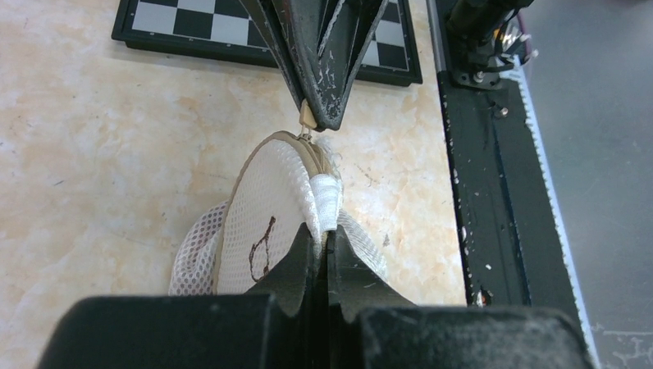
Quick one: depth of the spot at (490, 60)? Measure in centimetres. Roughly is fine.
46cm
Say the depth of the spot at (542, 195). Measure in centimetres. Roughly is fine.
40cm
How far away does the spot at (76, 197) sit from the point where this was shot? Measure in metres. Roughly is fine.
0.28m
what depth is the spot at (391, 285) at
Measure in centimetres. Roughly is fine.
32cm
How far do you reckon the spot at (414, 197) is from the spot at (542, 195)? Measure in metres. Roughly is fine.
0.16m
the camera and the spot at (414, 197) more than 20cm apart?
yes
